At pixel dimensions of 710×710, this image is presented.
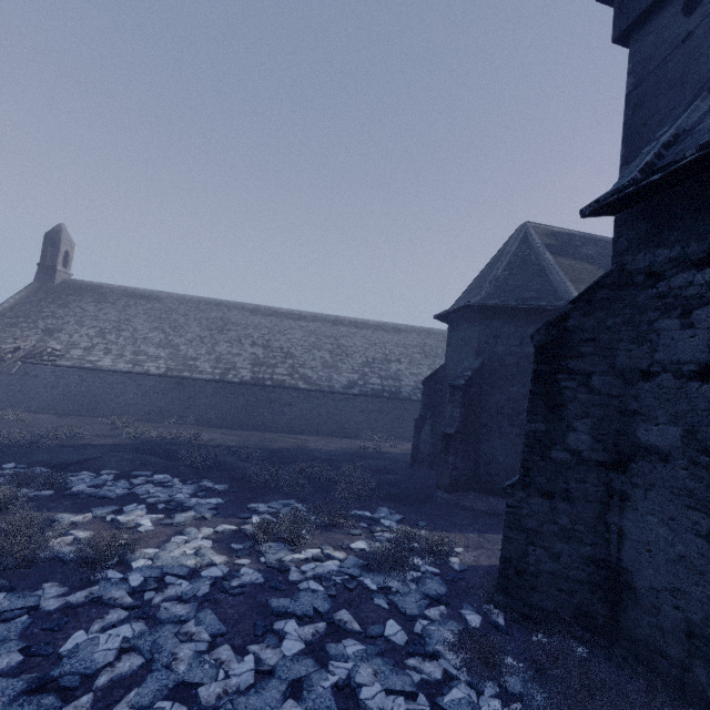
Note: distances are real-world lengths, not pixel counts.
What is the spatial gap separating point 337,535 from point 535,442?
17.2 feet

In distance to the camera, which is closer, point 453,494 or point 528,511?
point 528,511

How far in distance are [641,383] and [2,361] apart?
94.4 feet

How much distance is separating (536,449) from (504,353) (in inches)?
319

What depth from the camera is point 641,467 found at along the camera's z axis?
529cm

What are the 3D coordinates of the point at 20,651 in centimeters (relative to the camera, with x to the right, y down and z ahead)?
(-417, 370, 443)

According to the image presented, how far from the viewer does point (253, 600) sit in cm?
593

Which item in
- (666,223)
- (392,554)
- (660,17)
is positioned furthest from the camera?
(660,17)

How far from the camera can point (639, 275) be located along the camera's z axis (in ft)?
18.7

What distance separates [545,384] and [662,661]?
3937 millimetres

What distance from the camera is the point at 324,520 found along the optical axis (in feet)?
30.0

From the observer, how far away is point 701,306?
15.7ft

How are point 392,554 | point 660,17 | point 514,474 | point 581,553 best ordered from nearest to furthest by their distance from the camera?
1. point 581,553
2. point 392,554
3. point 660,17
4. point 514,474

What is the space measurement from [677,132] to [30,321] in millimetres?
31451

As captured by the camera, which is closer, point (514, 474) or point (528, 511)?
point (528, 511)

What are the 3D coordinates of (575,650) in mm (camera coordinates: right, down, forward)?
(3072, 4125, 4953)

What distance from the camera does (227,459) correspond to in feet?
47.9

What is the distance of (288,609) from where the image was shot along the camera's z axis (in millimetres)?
5668

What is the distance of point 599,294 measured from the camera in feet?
19.6

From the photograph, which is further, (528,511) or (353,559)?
(353,559)

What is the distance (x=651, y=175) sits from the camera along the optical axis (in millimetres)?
4969

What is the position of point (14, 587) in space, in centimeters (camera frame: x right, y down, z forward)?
(-534, 365, 557)

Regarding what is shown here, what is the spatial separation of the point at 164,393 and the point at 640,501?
75.9ft
